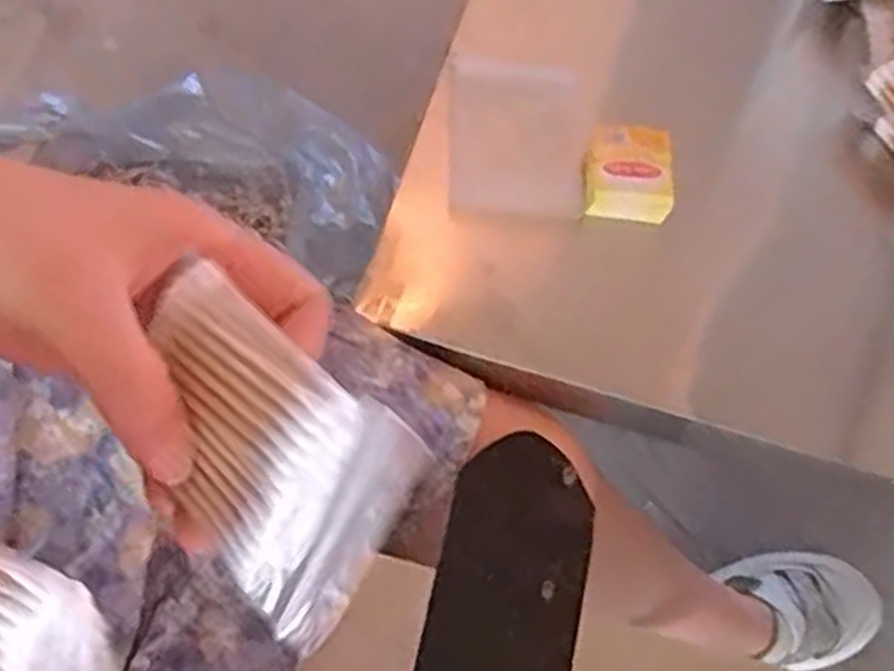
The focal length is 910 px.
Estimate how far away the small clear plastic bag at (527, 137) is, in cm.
47.7
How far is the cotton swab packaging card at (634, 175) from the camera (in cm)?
45.5
